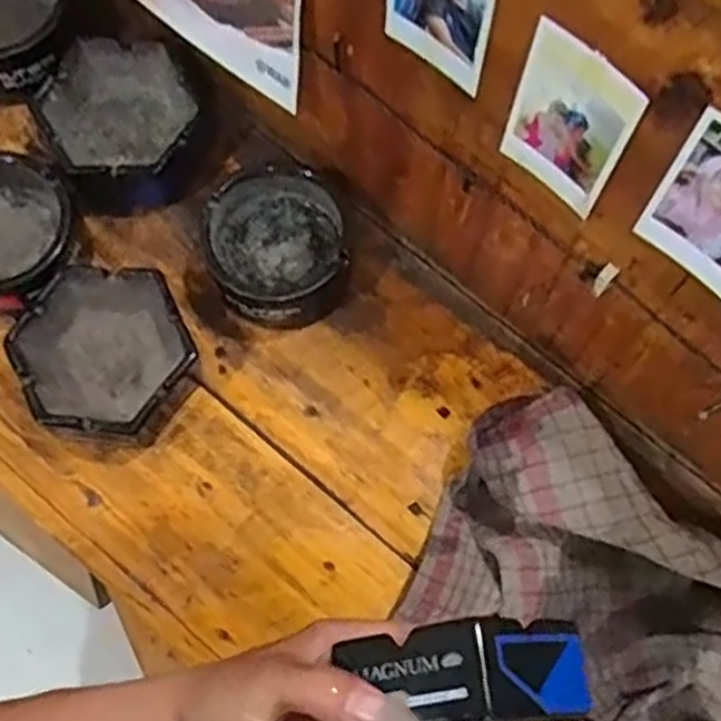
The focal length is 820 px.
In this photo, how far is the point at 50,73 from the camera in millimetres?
627

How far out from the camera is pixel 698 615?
494mm

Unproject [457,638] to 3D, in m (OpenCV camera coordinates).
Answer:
(0.040, 0.113, 0.319)

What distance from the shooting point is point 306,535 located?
1.750ft

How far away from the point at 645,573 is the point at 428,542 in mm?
144

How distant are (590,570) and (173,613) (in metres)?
0.27

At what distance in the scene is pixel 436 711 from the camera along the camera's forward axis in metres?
0.31

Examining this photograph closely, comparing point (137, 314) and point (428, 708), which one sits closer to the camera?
point (428, 708)

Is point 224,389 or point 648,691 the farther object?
point 224,389

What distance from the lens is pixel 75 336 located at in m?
0.56

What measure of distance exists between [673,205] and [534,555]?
0.23 metres

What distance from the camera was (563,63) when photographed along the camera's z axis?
1.272 feet

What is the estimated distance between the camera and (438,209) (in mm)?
551

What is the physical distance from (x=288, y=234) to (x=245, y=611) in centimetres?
26.5

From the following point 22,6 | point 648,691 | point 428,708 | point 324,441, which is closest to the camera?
point 428,708

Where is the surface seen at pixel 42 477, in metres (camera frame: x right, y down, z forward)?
(-0.215, 0.081, 0.546)

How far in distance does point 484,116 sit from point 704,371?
188 mm

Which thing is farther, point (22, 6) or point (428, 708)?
point (22, 6)

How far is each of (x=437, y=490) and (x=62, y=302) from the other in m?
0.28

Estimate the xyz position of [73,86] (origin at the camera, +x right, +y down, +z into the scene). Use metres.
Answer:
(-0.206, -0.192, 0.623)

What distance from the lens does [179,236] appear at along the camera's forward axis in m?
0.60

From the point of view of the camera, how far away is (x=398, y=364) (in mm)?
577

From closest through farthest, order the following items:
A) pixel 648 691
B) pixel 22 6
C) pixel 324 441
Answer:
pixel 648 691 < pixel 324 441 < pixel 22 6
